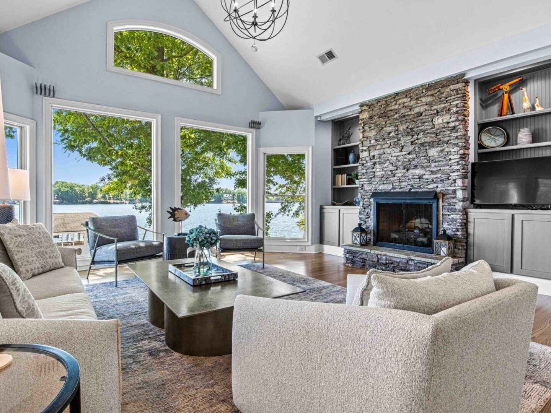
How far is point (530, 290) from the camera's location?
1.33 meters

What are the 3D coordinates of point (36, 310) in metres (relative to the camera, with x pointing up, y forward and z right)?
(-0.44, 1.33, -1.00)

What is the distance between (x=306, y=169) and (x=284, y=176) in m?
0.46

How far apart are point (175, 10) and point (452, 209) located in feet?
16.9

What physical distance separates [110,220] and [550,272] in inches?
202

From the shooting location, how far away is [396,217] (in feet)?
16.4

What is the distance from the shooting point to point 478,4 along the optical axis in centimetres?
364

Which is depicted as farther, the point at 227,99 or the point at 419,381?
the point at 227,99

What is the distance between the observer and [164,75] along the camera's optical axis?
17.0 feet

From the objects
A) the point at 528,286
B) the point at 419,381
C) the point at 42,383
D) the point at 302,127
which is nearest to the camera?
the point at 42,383

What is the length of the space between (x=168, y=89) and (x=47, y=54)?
1.61 metres

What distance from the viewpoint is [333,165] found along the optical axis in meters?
6.49

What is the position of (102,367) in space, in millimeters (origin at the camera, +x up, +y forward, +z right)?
(-566, 1122, -607)

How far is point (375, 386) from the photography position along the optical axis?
1011mm

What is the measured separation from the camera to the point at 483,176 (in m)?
4.19

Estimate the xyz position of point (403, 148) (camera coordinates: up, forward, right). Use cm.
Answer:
(87, 485, 189)

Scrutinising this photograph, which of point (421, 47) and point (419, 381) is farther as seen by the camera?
point (421, 47)

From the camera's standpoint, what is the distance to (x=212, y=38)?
5.66 metres

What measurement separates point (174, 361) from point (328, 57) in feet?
15.8

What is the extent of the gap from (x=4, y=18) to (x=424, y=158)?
544 centimetres

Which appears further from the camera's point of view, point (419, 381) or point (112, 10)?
point (112, 10)

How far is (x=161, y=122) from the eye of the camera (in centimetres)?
504

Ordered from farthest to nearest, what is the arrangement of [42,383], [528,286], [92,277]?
1. [92,277]
2. [528,286]
3. [42,383]
